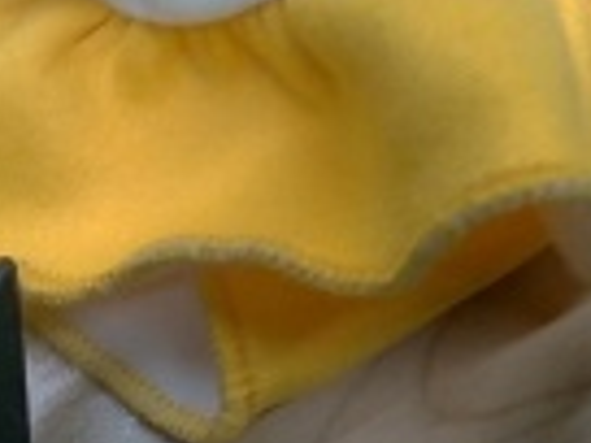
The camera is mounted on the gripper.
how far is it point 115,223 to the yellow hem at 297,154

2.2 cm.

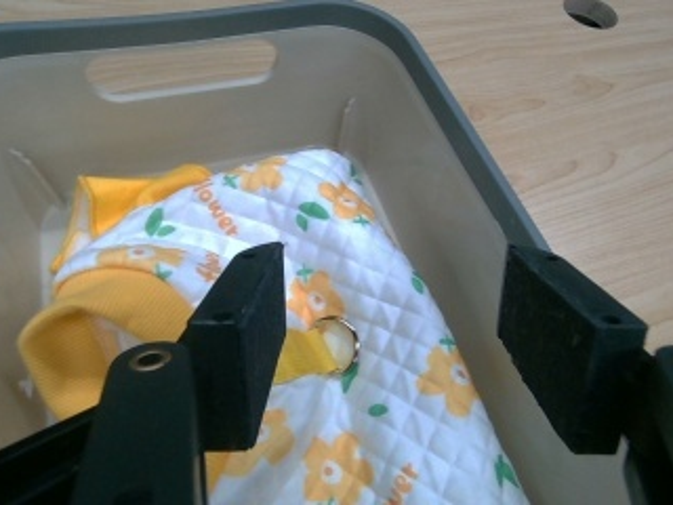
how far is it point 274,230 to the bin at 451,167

7.9 cm.

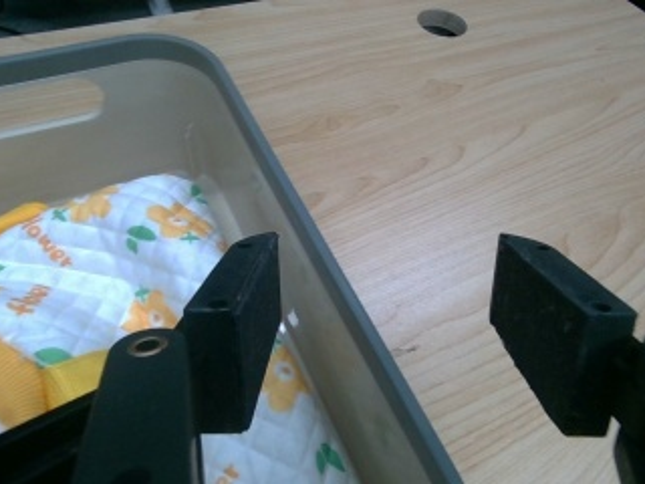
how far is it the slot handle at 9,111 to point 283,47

22.0 cm.

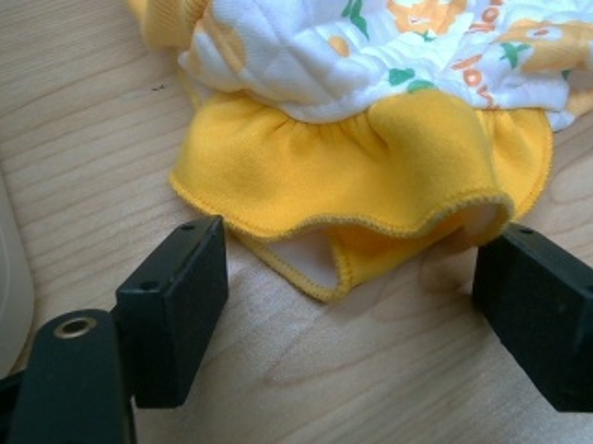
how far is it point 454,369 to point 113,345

7.7 cm.

